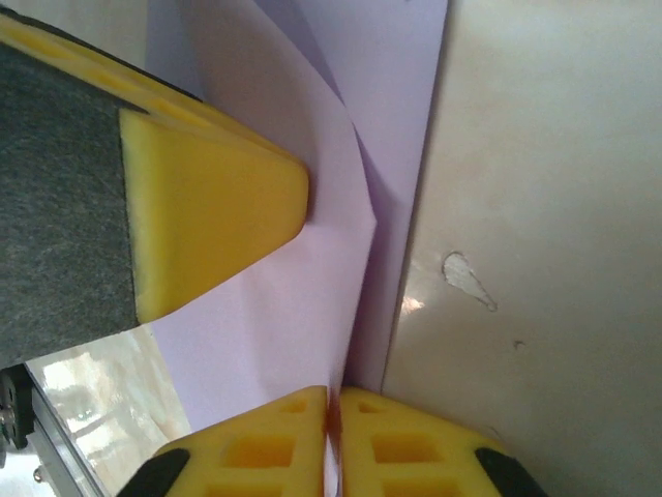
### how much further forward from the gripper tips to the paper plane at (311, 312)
0.5in

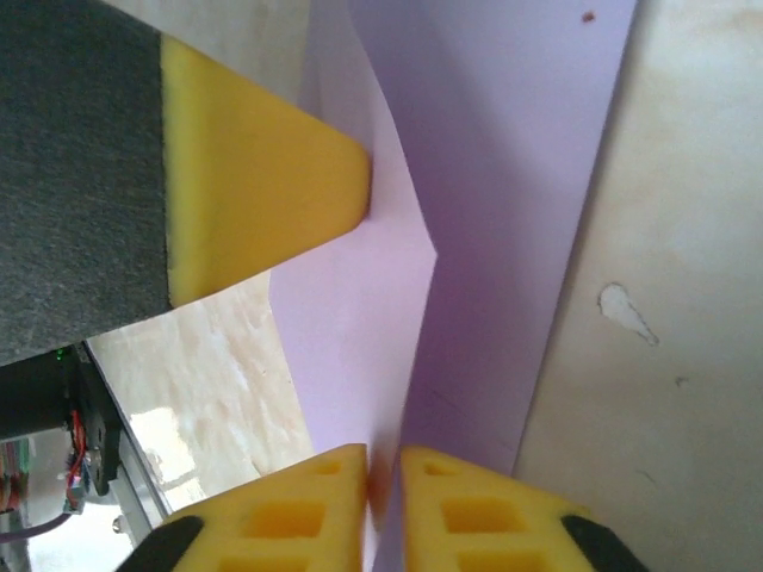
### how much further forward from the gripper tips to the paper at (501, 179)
1.0in

